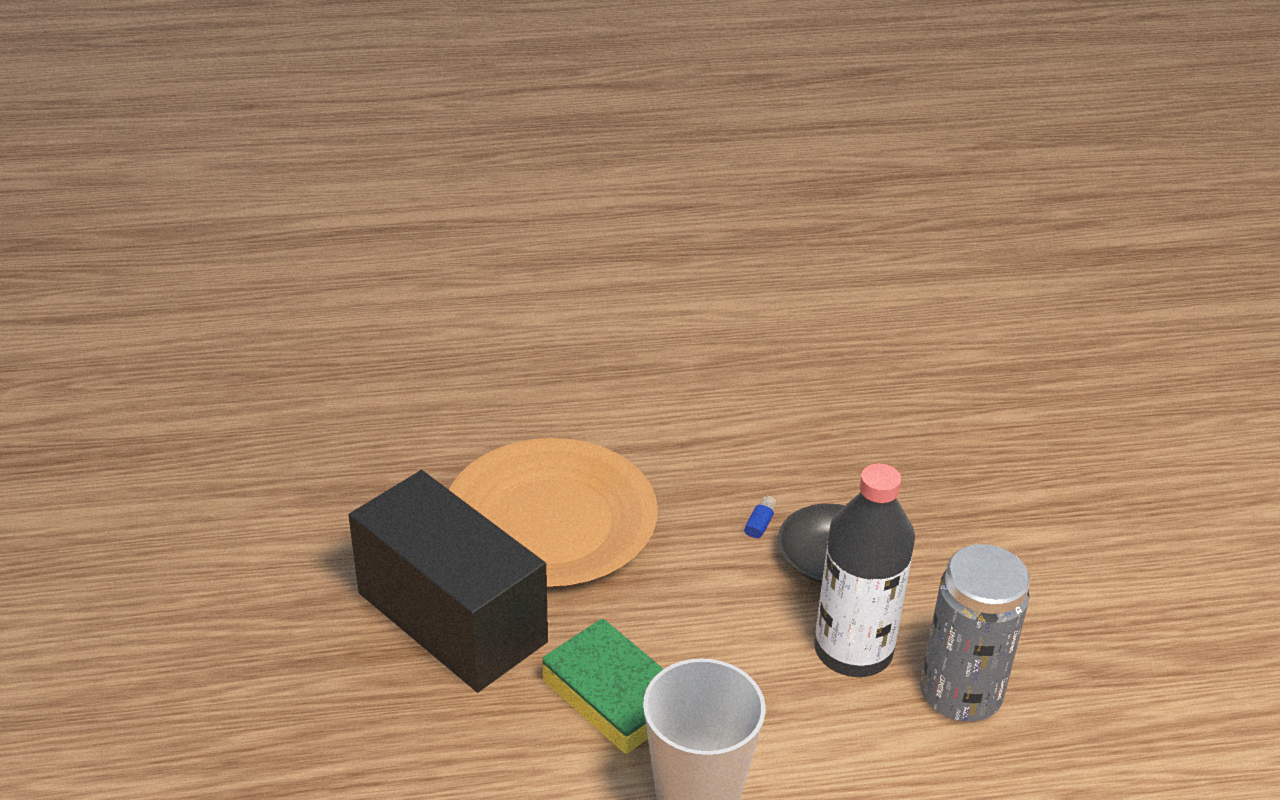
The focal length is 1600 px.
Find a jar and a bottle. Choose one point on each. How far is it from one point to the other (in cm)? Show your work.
Jar: at (975, 632), depth ≈ 121.4 cm
Bottle: at (865, 577), depth ≈ 124.5 cm
Difference in the image plane ≈ 8.8 cm
Depth difference = 124.5 - 121.4 = 3.1 cm
Straight-line distance = sqrt(difference in the image plane^2 + depth difference^2) = sqrt(8.8^2 + 3.1^2) = 9.3 cm
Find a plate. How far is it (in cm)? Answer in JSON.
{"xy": [564, 504], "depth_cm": 146.4}
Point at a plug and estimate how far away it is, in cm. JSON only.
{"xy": [760, 518], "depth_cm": 144.2}
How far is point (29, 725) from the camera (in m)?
1.262
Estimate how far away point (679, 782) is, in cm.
114.9
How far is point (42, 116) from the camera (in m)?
1.985
